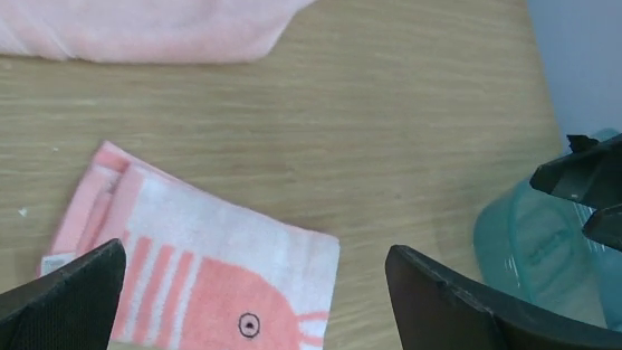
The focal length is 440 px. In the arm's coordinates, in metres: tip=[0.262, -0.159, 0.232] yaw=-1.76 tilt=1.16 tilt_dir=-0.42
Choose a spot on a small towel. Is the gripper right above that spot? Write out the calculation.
Small towel: at (231, 284)
Going straight down, the gripper lands at: (134, 277)
Error right in the image ≈ 0.079 m
Error up in the image ≈ -0.004 m
Image right, in the arm's axes = (cos(yaw), sin(yaw)) = (cos(-1.76), sin(-1.76)) = (-0.188, -0.982)
Image up, in the arm's axes = (-sin(yaw), cos(yaw)) = (0.982, -0.188)
Move = error right · image right + error up · image up = 0.079 · (-0.188, -0.982) + (-0.004) · (0.982, -0.188) = (-0.019, -0.077) m
Goal = tip + move = (0.262, -0.159) + (-0.019, -0.077) = (0.243, -0.236) m
Length of the move = √((-0.019)² + (-0.077)²) = 0.079 m
Lined up (within 0.02 m)? 0.079 ≥ 0.02, so no
